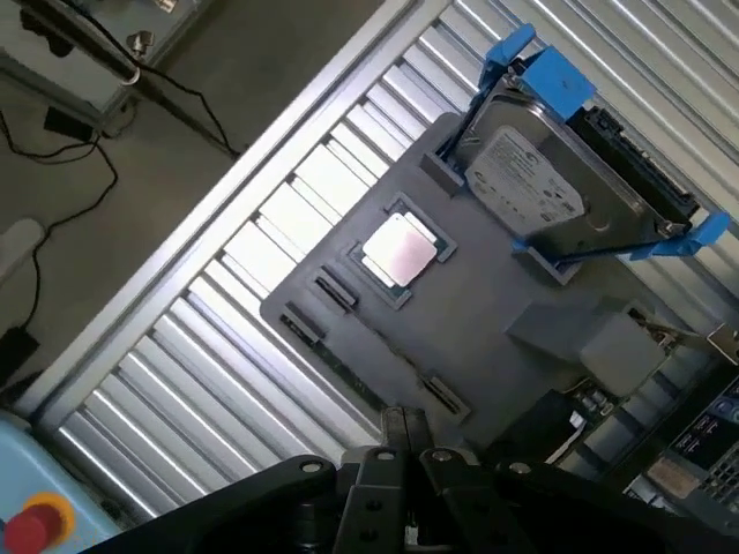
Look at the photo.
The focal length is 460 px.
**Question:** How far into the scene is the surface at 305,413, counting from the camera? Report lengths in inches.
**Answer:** 13.6 in, roughly.

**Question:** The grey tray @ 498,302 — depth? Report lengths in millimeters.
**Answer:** The grey tray @ 498,302 sits about 332 mm away.

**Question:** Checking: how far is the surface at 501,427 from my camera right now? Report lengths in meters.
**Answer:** It's 0.331 m away.

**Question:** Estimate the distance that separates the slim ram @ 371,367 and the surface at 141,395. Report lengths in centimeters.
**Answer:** Around 18.2 cm.

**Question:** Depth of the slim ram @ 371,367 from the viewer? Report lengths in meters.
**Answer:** It's about 0.334 m away.

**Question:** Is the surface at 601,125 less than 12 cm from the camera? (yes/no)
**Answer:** No.

